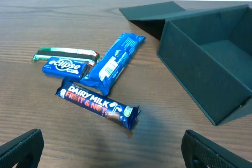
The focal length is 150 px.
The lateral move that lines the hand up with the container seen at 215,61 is 14.1 centimetres to the right.
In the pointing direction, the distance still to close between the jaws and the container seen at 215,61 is 12.6 centimetres.
